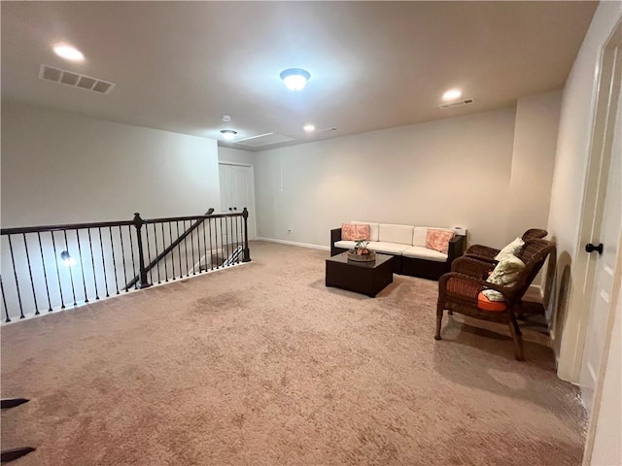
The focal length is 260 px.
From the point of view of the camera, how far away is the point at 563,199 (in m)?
2.60

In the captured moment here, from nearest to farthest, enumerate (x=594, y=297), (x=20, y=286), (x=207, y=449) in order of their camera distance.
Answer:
1. (x=207, y=449)
2. (x=594, y=297)
3. (x=20, y=286)

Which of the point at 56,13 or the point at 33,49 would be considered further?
the point at 33,49

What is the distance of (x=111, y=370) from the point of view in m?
2.03

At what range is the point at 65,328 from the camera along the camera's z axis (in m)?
2.64

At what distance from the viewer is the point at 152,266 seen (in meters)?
5.12

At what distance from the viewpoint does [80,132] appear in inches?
166

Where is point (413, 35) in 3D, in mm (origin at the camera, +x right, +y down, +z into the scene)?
(831, -1603, 2129)

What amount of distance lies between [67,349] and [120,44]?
267cm

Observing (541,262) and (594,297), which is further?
(541,262)

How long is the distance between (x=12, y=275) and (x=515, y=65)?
677 cm

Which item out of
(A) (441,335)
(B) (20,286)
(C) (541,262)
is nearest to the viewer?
(C) (541,262)

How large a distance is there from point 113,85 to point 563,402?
502 cm

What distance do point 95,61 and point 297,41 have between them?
197cm

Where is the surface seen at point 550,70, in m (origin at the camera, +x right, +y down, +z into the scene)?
(2.50, -1.70, 2.74)

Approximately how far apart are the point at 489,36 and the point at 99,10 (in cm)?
294

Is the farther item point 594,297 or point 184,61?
point 184,61

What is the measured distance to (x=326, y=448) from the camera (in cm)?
141

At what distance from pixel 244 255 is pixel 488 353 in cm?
419

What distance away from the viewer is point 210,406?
1.68 metres

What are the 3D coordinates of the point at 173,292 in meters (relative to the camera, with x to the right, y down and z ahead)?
(-1.89, 0.82, 3.61)

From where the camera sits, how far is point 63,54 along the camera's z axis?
2.39 m

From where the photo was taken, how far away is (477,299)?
7.30 ft
